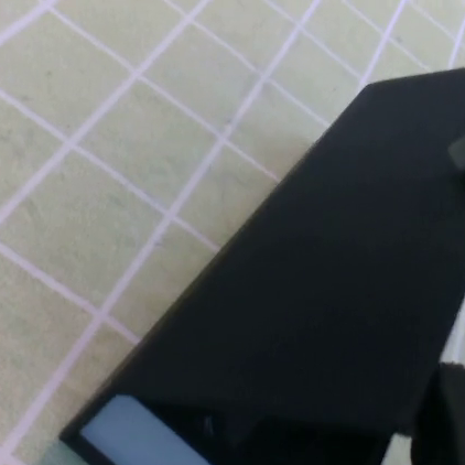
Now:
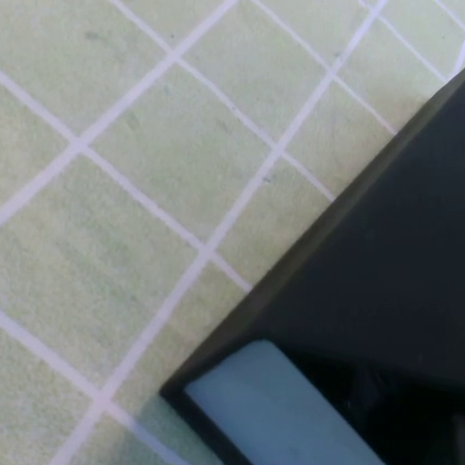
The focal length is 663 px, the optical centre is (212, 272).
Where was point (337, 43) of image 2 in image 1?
[228, 110]
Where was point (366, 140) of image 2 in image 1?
[255, 195]
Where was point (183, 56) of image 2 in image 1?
[79, 143]
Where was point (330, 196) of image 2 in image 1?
[216, 252]
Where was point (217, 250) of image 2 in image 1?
[110, 313]
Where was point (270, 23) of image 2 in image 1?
[162, 101]
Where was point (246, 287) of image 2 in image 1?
[135, 340]
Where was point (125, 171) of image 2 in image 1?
[24, 253]
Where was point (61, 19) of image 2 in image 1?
out of view
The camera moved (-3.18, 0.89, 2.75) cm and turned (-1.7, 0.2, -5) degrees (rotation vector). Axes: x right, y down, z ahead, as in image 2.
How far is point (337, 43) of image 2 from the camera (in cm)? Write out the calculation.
In image 1: (228, 110)
Lens distortion: small
With the camera's turn undone = (228, 110) rotated by (1.7, -0.2, 5) degrees = (241, 91)
Shift in x = 241 - 337 = -96 px
Pixels from centre = 241 - 212 = 29 px
Depth = (focal length * move right - pixels from centre * move ahead) / shift = (663 * (-3.18) - 29 * 2.75) / (-96) = (-2108.34 - 79.75) / (-96) = -2188.09 / (-96) = 22.8 cm
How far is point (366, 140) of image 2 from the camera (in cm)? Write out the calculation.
In image 1: (255, 195)
Lens distortion: small
With the camera's turn undone = (255, 195) rotated by (1.7, -0.2, 5) degrees = (260, 179)
Shift in x = 260 - 366 = -106 px
Pixels from centre = 260 - 212 = 48 px
Depth = (focal length * move right - pixels from centre * move ahead) / shift = (663 * (-3.18) - 48 * 2.75) / (-106) = (-2108.34 - 132) / (-106) = -2240.34 / (-106) = 21.1 cm
